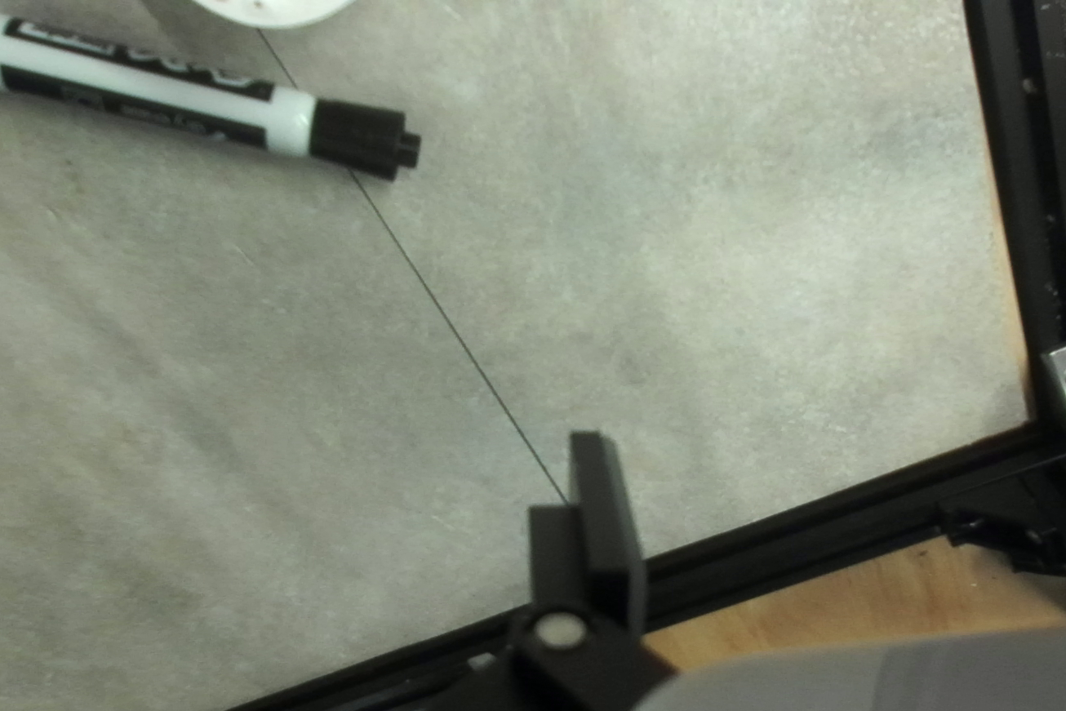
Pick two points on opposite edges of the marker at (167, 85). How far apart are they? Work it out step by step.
True size ≈ 1.6 cm
Edge pixels: (158, 124), (174, 60)
Apparent size = √((174 − 158)² + (124 − 60)²) = 66 px
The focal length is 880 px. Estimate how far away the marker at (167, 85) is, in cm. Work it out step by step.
Distance = focal length × true size ÷ apparent size = 880 × 1.6 ÷ 66 = 21.3 cm
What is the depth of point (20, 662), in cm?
36.9
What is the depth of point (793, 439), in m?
0.306
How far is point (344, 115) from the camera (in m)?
0.224
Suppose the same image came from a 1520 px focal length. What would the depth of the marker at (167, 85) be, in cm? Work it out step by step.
Distance = focal length × true size ÷ apparent size = 1520 × 1.6 ÷ 66 = 36.8 cm
